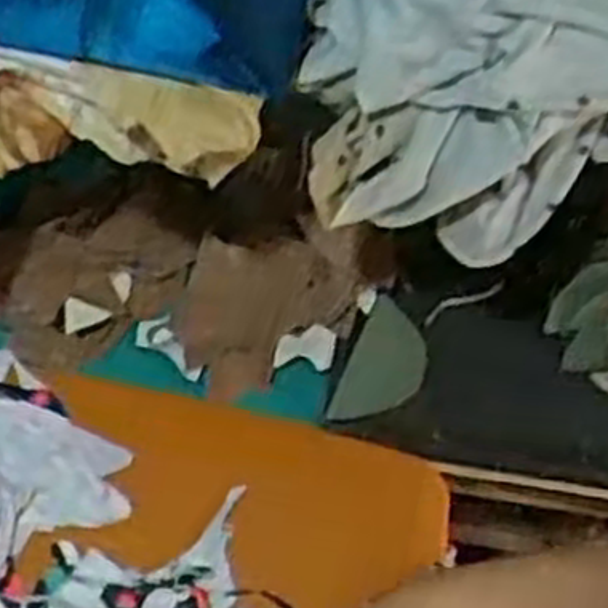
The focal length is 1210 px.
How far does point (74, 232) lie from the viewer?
90.8 centimetres

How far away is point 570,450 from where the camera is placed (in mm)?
823

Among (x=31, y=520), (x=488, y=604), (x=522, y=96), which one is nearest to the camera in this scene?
(x=488, y=604)

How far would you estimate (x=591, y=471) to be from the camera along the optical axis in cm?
82.0

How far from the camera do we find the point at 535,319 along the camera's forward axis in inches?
34.60

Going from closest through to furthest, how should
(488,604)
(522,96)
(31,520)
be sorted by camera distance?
(488,604) → (522,96) → (31,520)

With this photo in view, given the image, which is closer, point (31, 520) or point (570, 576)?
point (570, 576)

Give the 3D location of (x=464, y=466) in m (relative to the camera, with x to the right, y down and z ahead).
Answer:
(0.107, 0.109, 0.826)

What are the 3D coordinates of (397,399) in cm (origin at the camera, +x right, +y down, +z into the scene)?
(6.4, 6.6, 84.4)

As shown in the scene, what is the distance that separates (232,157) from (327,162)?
6.3 cm

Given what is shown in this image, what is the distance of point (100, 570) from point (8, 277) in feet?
0.988

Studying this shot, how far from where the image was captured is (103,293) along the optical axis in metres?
0.903

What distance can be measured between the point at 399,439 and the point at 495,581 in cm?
41.2

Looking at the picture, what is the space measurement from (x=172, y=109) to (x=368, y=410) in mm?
280

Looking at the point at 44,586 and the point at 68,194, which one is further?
the point at 68,194

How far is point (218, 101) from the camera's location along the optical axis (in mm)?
656

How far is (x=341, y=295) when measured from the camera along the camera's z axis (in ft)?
2.861

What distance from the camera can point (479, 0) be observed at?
23.84 inches

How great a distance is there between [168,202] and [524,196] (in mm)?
327

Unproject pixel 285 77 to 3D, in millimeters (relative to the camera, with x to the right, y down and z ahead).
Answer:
(-10, -123, 661)

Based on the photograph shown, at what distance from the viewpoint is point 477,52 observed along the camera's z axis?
2.029 ft

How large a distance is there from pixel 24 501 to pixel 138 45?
26.6 cm

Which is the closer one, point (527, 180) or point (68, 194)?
point (527, 180)
